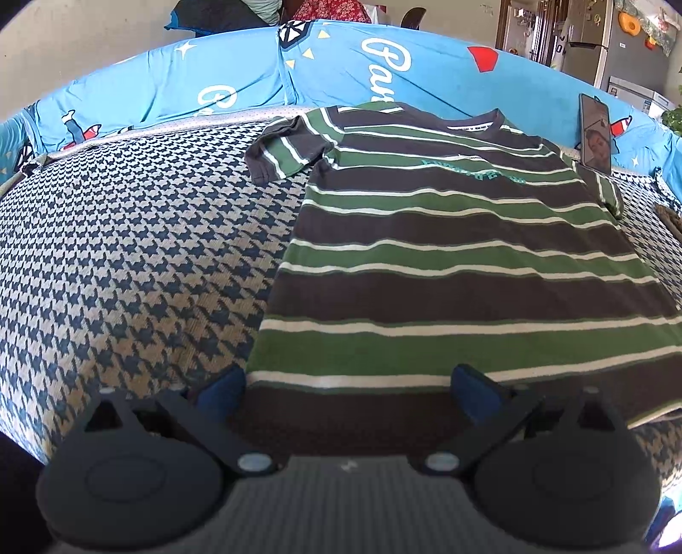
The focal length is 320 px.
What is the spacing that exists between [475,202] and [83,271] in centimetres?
37.7

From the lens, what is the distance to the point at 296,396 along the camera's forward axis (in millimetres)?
144

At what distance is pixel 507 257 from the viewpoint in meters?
0.23

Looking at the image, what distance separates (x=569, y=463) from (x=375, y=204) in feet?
0.85

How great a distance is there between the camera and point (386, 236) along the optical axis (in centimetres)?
24.4

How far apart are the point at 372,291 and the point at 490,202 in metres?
0.19

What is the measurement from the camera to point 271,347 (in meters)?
0.16

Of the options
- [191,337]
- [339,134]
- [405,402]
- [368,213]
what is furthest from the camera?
[339,134]

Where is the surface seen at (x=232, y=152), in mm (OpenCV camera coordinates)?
(-147, -181, 359)

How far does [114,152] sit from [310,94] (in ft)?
1.18

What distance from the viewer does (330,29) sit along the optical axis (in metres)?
0.40

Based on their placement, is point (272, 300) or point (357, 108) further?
point (357, 108)

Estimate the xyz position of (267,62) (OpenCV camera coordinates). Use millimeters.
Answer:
(-135, -390, 417)

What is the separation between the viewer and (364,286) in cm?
20.0

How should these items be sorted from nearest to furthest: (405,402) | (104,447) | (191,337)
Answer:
(104,447)
(405,402)
(191,337)

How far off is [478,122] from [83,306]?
56.4cm

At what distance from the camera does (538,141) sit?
1.379 feet

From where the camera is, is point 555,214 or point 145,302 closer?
point 145,302

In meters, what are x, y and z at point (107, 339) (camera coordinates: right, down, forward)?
(-0.160, 0.031, 0.166)

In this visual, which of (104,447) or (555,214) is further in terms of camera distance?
(555,214)

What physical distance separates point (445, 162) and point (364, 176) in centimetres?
11.0

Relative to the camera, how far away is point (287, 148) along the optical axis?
0.35 m

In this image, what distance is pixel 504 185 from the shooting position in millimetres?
315
